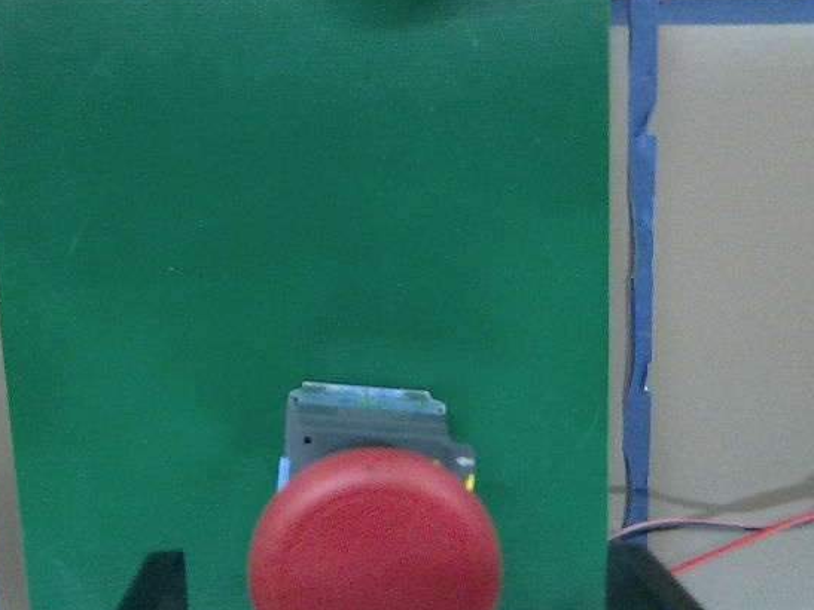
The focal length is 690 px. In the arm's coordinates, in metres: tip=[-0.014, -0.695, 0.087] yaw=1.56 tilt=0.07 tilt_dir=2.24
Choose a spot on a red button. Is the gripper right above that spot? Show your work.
Red button: at (375, 566)
Where the gripper would land: (391, 563)
Offset right in the picture ≈ -0.006 m
Offset up in the picture ≈ 0.011 m
Picture right, in the arm's axes = (cos(yaw), sin(yaw)) = (cos(1.56), sin(1.56)) = (0.011, 1.000)
Picture up, in the arm's axes = (-sin(yaw), cos(yaw)) = (-1.000, 0.011)
Move = offset right × picture right + offset up × picture up = -0.006 × (0.011, 1.000) + 0.011 × (-1.000, 0.011) = (-0.011, -0.006) m
Goal = tip + move = (-0.014, -0.695) + (-0.011, -0.006) = (-0.025, -0.701) m
Length of the move = √((-0.011)² + (-0.006)²) = 0.013 m
Lined up (within 0.02 m)? 0.013 < 0.02, so yes
